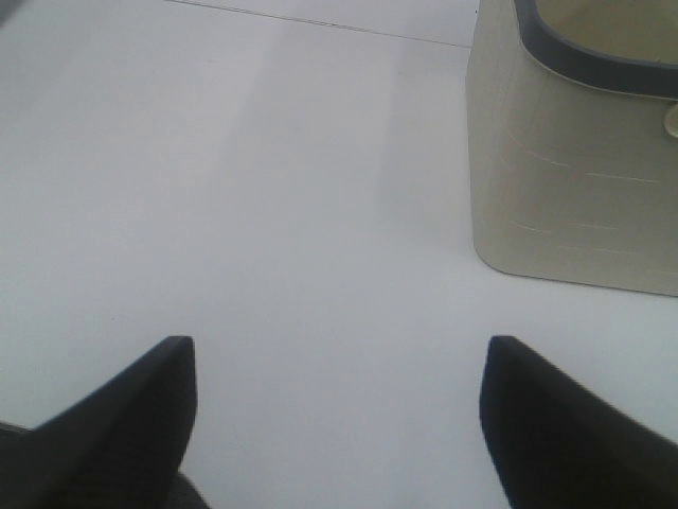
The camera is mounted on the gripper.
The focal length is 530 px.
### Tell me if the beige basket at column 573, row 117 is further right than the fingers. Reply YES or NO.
YES.

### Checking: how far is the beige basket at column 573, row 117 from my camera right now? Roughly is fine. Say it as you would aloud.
Three hundred thirteen millimetres.

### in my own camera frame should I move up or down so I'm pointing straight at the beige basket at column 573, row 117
Up.

